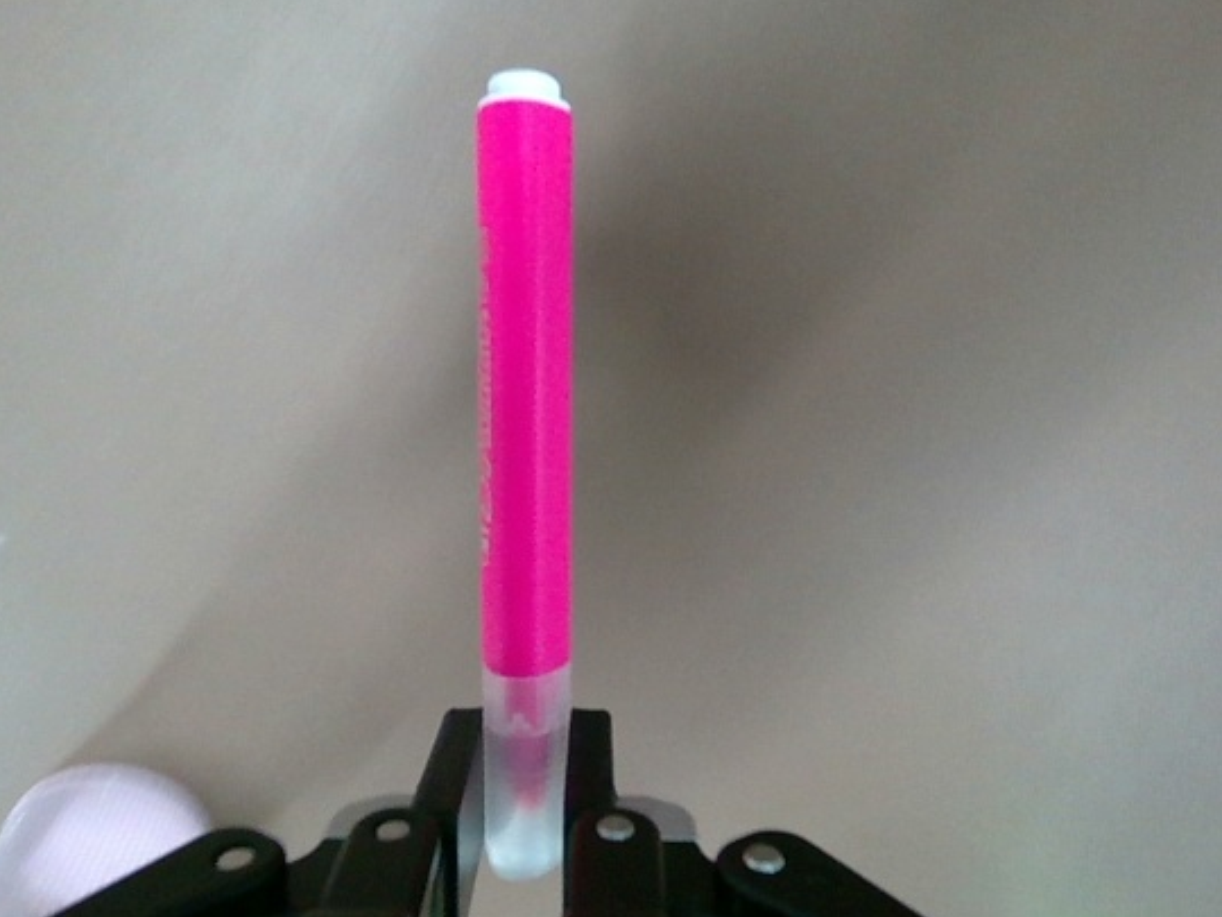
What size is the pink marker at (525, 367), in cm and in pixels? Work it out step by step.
Physical size ≈ 13.0 cm
Opposite edges: (525, 71), (525, 877)
Size in the image = 877 - 71 = 806 px
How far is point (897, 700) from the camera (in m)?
0.378
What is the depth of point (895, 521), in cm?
34.3
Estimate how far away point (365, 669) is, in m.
0.344
